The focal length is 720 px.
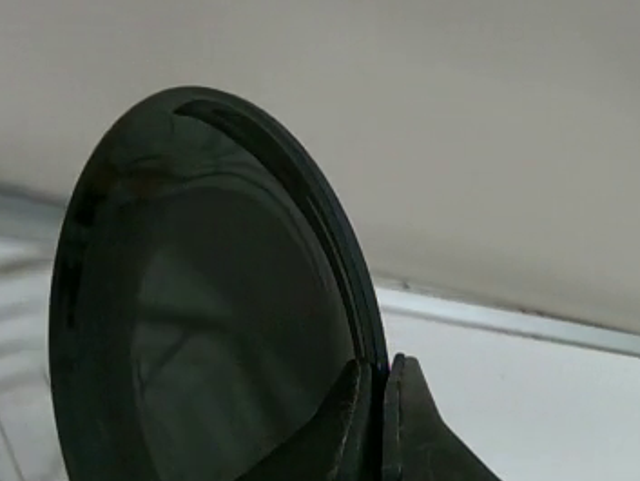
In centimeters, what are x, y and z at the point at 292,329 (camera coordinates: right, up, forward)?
(-0.6, -2.1, 17.4)

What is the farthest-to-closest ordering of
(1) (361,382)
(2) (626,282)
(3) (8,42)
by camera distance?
(2) (626,282) > (3) (8,42) > (1) (361,382)

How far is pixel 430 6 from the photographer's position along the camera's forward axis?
41.1 cm

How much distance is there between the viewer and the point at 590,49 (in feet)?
1.40

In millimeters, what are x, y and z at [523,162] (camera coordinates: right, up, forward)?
(142, 55, 494)

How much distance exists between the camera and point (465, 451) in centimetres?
9.1

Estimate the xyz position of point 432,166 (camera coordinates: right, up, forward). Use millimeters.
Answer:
(79, 52, 500)

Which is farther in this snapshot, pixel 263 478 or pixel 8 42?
pixel 8 42

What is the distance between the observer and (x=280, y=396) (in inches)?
7.06

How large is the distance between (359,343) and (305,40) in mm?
320

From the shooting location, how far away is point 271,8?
0.42 metres

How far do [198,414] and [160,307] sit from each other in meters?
0.03

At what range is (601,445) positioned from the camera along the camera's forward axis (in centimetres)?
51.8

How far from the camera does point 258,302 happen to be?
0.601ft

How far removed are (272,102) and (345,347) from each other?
0.33 metres

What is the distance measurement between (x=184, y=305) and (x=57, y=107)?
1.041ft

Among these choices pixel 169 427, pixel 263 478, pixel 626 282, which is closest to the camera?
pixel 263 478

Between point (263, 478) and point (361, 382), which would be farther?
point (361, 382)

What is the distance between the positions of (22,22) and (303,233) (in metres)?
0.34

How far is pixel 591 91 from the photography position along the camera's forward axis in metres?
0.45

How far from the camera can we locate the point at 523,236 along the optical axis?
55.0cm

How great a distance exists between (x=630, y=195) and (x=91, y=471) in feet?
1.40

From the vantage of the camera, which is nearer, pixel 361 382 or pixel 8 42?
pixel 361 382
